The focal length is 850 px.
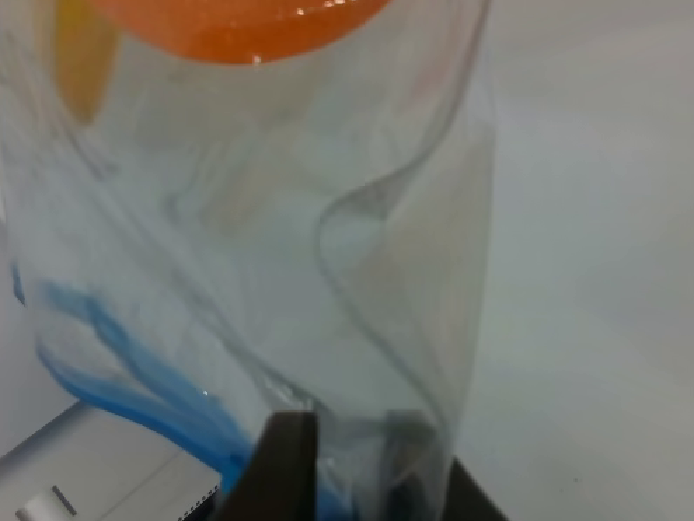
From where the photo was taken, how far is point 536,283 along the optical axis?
234 mm

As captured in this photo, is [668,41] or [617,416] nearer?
[668,41]

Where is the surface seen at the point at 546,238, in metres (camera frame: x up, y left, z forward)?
(0.006, -0.051, 0.220)

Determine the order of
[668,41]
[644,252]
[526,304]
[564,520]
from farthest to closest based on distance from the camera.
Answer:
[564,520]
[526,304]
[644,252]
[668,41]

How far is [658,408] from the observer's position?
228 millimetres

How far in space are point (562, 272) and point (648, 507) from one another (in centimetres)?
8.6

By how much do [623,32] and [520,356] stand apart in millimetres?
119

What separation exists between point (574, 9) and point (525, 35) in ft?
0.05

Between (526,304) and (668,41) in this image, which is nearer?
(668,41)

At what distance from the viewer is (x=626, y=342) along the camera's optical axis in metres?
0.22

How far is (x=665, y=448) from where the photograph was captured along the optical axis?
0.24m

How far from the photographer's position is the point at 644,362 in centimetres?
22.1

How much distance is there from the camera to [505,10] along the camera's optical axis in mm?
185

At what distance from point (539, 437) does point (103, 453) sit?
1.22m

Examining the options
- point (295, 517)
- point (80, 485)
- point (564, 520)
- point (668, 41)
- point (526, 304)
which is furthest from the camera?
point (80, 485)

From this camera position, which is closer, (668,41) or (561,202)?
(668,41)

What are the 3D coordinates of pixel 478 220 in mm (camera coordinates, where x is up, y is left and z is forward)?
(11, -36, 236)

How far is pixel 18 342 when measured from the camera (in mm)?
862

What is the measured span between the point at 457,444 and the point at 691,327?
0.464ft

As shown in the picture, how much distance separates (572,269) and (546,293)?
16mm

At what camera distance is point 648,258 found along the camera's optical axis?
0.20 m

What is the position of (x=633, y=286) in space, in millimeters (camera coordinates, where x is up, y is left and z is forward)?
(-6, -68, 207)

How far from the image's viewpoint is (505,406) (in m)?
0.29
